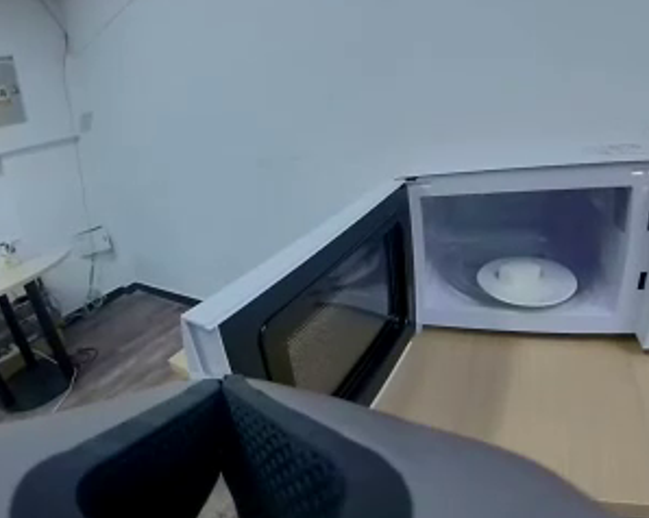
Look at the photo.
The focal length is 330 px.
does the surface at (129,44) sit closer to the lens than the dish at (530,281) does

no

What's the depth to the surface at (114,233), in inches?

92.1 in

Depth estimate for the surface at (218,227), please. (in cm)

176.4 cm

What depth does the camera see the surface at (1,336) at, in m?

1.533 m

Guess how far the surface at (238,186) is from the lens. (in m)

1.593 m

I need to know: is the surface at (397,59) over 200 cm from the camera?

no

